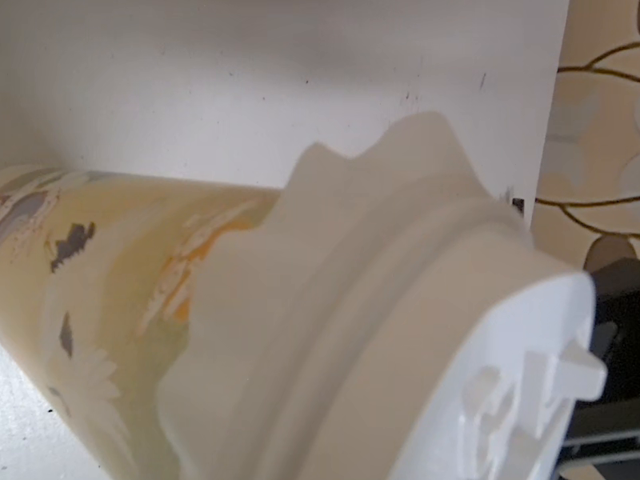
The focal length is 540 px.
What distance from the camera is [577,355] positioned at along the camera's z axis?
0.12m

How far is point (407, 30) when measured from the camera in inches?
14.30

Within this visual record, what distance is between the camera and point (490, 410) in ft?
0.33

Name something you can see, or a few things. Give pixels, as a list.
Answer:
- stiff white lid [413,394]
- leak-proof paper [249,278]

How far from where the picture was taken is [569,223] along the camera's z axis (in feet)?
2.20

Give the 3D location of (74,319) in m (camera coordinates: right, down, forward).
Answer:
(-0.057, 0.017, 0.117)

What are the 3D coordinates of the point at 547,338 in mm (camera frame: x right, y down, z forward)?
(43, 18, 107)

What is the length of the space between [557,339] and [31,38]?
186 mm

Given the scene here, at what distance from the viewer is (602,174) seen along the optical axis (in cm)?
64.3

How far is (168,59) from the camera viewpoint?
229mm

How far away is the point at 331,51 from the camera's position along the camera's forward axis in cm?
30.9

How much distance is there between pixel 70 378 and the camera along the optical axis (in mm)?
117
